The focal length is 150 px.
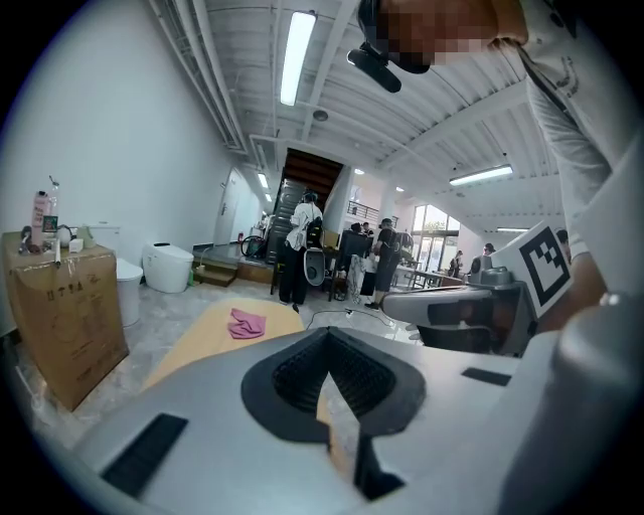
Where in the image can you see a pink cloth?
(247, 325)

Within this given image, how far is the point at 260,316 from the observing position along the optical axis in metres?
0.700

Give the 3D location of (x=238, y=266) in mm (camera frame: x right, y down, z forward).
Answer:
(-1451, 202, 2342)

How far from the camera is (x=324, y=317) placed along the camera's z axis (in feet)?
5.824

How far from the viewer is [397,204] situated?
5.628 meters

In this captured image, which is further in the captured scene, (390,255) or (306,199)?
(390,255)

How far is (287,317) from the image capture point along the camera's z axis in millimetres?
768

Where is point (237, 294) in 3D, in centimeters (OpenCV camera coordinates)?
(-114.3, 52.7, 178.9)

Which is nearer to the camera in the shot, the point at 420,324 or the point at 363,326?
the point at 420,324

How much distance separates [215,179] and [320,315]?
316.9 cm

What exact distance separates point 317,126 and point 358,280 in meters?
2.702

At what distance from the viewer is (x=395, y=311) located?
13.4 centimetres

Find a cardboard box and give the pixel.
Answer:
(65,313)

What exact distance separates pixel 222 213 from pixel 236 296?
2.552m

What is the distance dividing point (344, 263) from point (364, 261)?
2.270 feet

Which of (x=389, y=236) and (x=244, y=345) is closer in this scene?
(x=244, y=345)

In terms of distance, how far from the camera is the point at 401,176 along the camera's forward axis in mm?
2976

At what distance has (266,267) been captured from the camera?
2474 millimetres

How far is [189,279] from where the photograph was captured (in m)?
1.522
